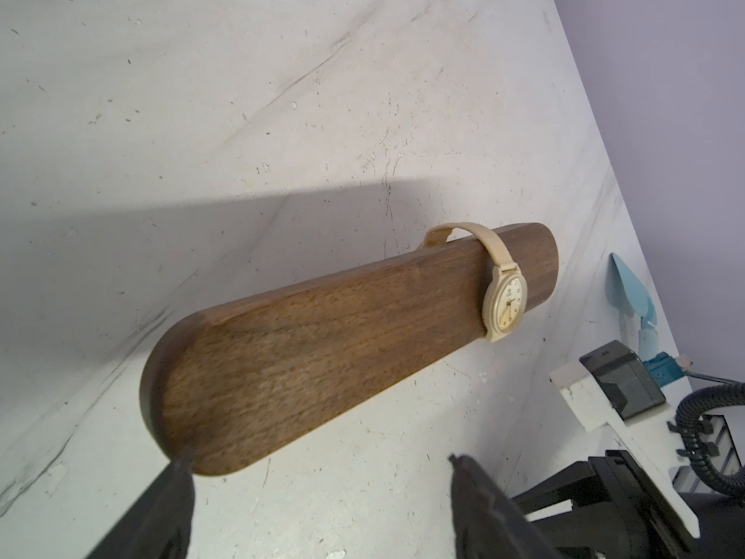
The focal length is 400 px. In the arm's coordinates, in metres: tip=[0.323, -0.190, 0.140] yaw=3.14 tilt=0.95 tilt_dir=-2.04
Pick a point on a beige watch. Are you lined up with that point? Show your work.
Beige watch: at (503, 304)
Going straight down, the gripper lands at: (258, 460)
Error right in the picture ≈ 0.128 m
Error up in the picture ≈ 0.062 m
Picture right, in the arm's axes = (cos(yaw), sin(yaw)) = (cos(3.14), sin(3.14)) = (-1.000, 0.002)
Picture up, in the arm's axes = (-sin(yaw), cos(yaw)) = (-0.002, -1.000)
Move = error right × picture right + error up × picture up = 0.128 × (-1.000, 0.002) + 0.062 × (-0.002, -1.000) = (-0.128, -0.062) m
Goal = tip + move = (0.323, -0.190) + (-0.128, -0.062) = (0.195, -0.252) m
Distance to move = √((-0.128)² + (-0.062)²) = 0.142 m
Lined up (within 0.02 m)? 0.142 ≥ 0.02, so no
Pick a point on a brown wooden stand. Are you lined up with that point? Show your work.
Brown wooden stand: at (323, 346)
Going straight down, the gripper lands at: (258, 460)
Error right in the picture ≈ 0.021 m
Error up in the picture ≈ 0.035 m
Picture right, in the arm's axes = (cos(yaw), sin(yaw)) = (cos(3.14), sin(3.14)) = (-1.000, 0.002)
Picture up, in the arm's axes = (-sin(yaw), cos(yaw)) = (-0.002, -1.000)
Move = error right × picture right + error up × picture up = 0.021 × (-1.000, 0.002) + 0.035 × (-0.002, -1.000) = (-0.021, -0.035) m
Goal = tip + move = (0.323, -0.190) + (-0.021, -0.035) = (0.302, -0.225) m
Distance to move = √((-0.021)² + (-0.035)²) = 0.041 m
Lined up (within 0.02 m)? 0.041 ≥ 0.02, so no
